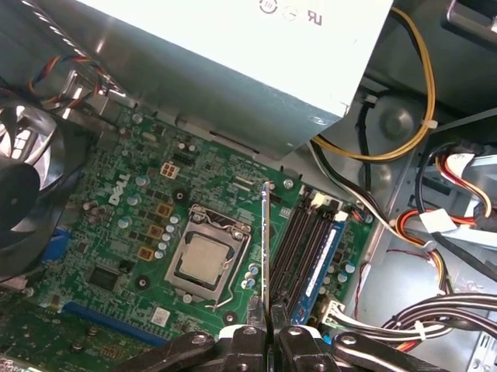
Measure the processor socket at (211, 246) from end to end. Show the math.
Actual size ~ 6.8 cm
Edge pixels: (193, 296), (223, 215)
Size in pixels = sqrt((223 - 193)**2 + (296 - 215)**2) = 86 px
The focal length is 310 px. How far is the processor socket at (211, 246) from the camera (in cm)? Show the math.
Distance from the camera = focal length * actual size / size in pixels = 310 * 6.8 / 86 = 24.5 cm
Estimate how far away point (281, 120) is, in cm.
14.5
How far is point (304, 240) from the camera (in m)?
0.25
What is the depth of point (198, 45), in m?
0.11
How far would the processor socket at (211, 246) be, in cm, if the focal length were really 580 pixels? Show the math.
Distance from the camera = focal length * actual size / size in pixels = 580 * 6.8 / 86 = 45.9 cm
